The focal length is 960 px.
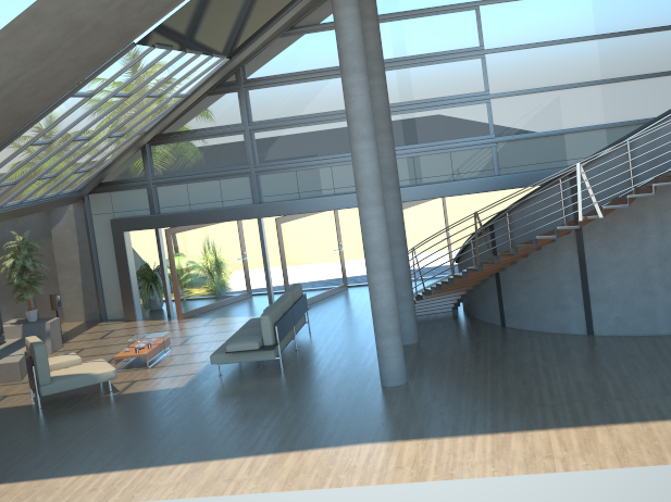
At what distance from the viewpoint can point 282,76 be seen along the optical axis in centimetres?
1965

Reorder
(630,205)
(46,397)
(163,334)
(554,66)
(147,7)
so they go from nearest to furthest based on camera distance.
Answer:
1. (147,7)
2. (630,205)
3. (46,397)
4. (163,334)
5. (554,66)

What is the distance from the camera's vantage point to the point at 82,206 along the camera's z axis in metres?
21.6

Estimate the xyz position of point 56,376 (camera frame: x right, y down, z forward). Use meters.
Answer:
(-4.32, 1.93, 15.14)

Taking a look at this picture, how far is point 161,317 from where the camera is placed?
21.3 m

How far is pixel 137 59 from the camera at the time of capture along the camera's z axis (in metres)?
14.2

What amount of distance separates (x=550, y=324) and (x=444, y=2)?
717 centimetres

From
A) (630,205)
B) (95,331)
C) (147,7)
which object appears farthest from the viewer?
(95,331)

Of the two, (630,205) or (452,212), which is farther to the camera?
(452,212)

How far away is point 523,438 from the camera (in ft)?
35.8

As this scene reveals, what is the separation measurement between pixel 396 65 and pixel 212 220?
500 cm

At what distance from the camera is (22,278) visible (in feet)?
62.8

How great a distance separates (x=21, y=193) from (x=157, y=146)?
3.82 m

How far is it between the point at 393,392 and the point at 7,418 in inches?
232

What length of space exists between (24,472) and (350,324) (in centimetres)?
733

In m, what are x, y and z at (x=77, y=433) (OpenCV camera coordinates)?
(-3.54, 2.49, 13.48)

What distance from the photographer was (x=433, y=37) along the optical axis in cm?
1902

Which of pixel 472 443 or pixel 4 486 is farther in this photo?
pixel 4 486

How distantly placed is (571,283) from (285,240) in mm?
6807

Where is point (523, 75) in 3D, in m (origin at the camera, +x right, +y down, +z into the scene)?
(3.75, -3.50, 19.01)

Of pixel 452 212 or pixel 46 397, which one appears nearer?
pixel 46 397

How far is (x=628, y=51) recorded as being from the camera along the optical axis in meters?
18.9

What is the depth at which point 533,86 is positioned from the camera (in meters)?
19.0
